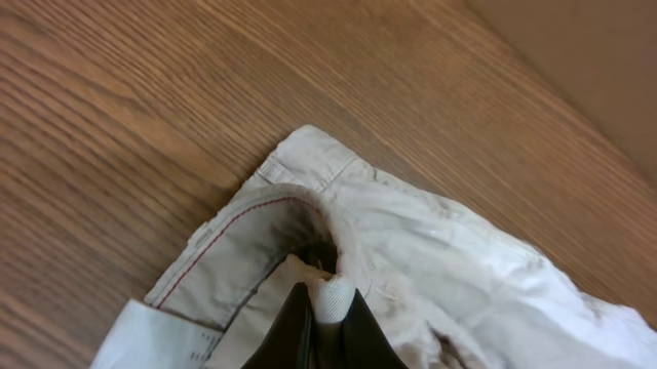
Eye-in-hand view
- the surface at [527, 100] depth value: 31 cm.
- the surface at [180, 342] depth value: 19 cm.
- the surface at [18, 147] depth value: 19 cm.
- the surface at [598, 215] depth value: 31 cm.
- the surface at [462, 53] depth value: 29 cm.
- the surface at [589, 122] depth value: 32 cm.
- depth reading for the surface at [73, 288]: 18 cm.
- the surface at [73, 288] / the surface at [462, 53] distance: 33 cm.
